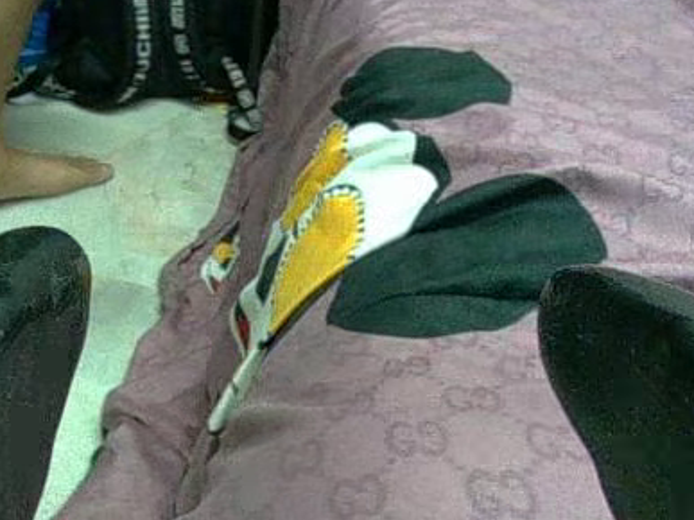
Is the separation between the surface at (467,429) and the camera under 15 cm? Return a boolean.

False

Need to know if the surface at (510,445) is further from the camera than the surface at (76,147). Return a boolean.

False

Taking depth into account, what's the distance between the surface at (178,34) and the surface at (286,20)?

About 16.5 cm

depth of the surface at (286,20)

About 109.7 cm

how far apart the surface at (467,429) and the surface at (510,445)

About 1.2 cm

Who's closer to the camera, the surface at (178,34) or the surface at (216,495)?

The surface at (216,495)

